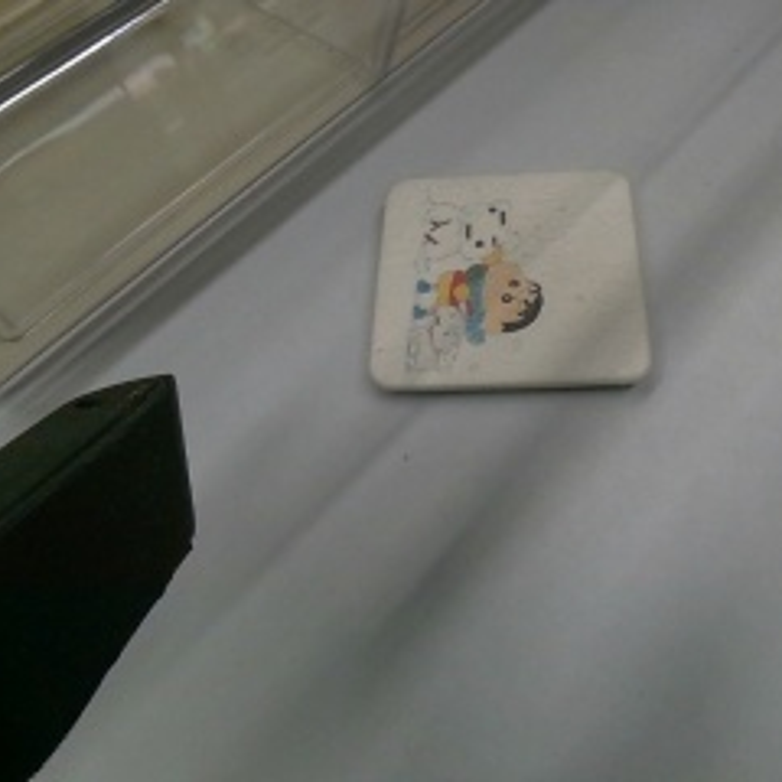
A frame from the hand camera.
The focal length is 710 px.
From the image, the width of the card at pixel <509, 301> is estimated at two inches.
